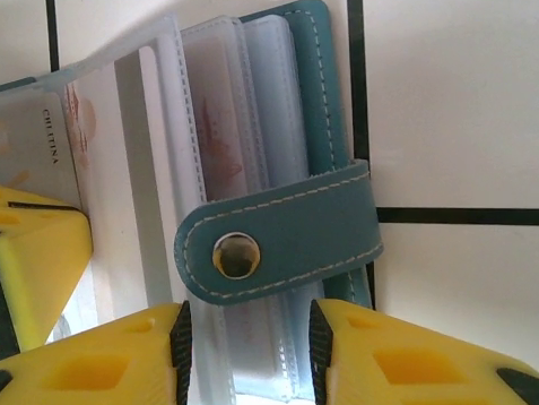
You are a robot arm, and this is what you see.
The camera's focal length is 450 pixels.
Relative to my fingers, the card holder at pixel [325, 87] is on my right.
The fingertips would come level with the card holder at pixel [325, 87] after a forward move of 4.0 cm.
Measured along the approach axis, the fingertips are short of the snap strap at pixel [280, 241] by 1.1 cm.
